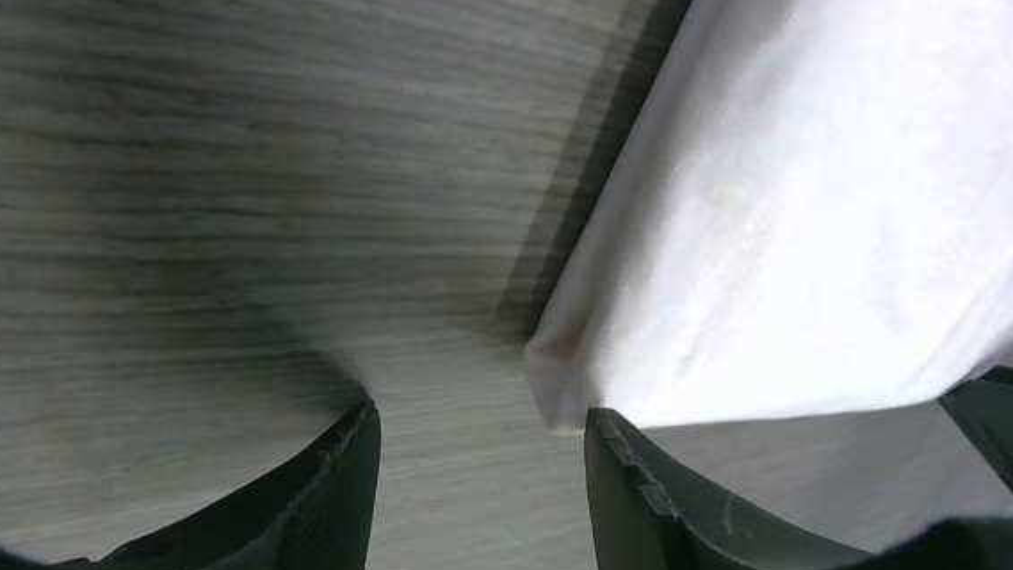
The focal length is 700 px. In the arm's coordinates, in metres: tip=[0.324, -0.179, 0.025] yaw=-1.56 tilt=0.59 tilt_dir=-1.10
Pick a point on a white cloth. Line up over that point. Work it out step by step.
White cloth: pixel (826, 230)
Where the gripper would land: (456, 378)
Offset right in the picture ≈ 0.083 m
Offset up in the picture ≈ 0.027 m
Picture right, in the arm's axes = (cos(yaw), sin(yaw)) = (cos(-1.56), sin(-1.56)) = (0.011, -1.000)
Picture up, in the arm's axes = (-sin(yaw), cos(yaw)) = (1.000, 0.011)
Move = offset right * picture right + offset up * picture up = 0.083 * (0.011, -1.000) + 0.027 * (1.000, 0.011) = (0.028, -0.083) m
New position = tip + move = (0.324, -0.179) + (0.028, -0.083) = (0.352, -0.262) m
Length of the move = sqrt(0.028^2 + (-0.083)^2) = 0.088 m
Lined up before moving (within 0.02 m)? 0.088 >= 0.02, so no
